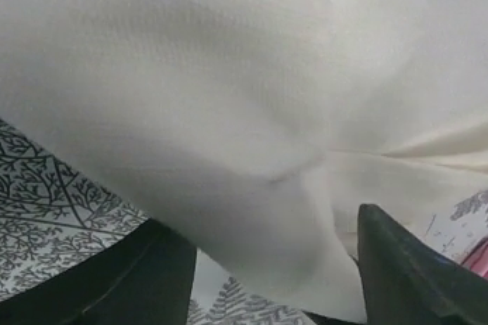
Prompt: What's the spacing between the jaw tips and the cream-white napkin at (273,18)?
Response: I estimate 58 mm.

